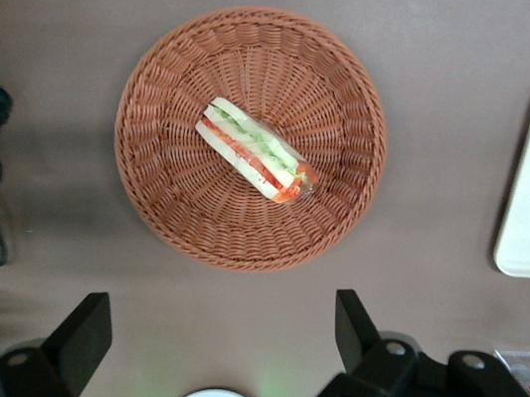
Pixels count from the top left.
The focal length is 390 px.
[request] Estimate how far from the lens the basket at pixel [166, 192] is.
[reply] Approx. 0.459m.
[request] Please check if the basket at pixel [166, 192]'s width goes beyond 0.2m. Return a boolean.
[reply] True
